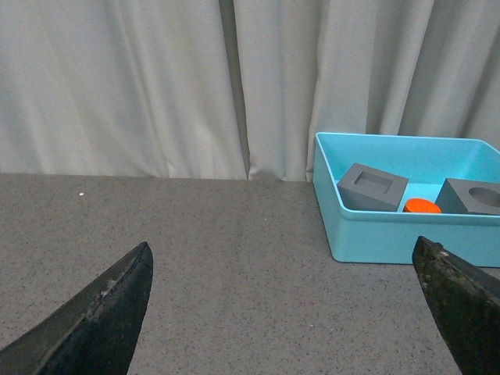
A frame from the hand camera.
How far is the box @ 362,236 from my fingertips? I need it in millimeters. 346
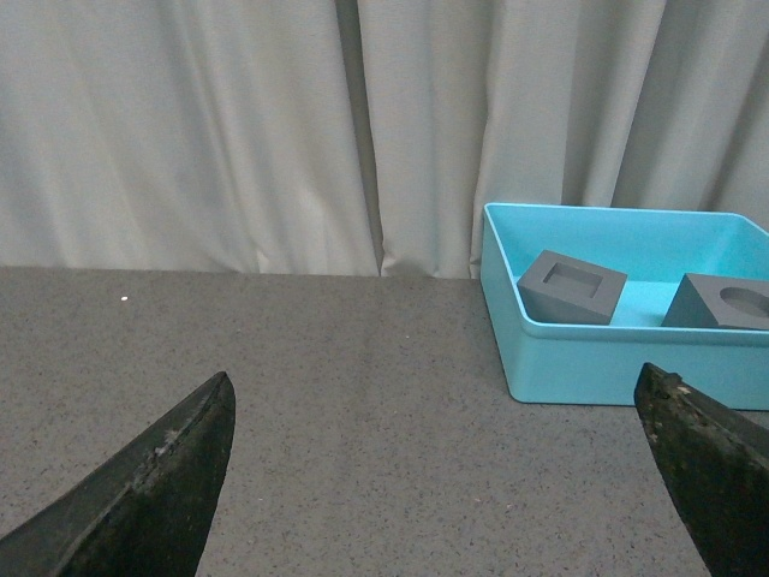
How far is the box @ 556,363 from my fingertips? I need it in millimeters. 347
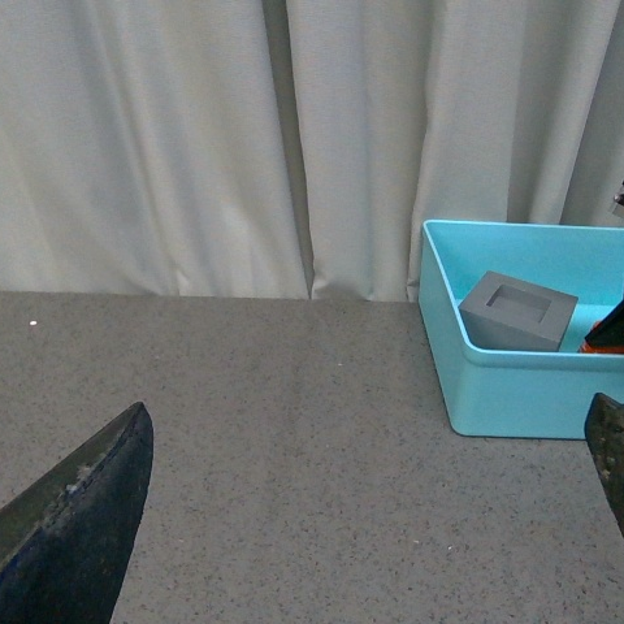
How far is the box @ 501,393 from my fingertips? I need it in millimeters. 346
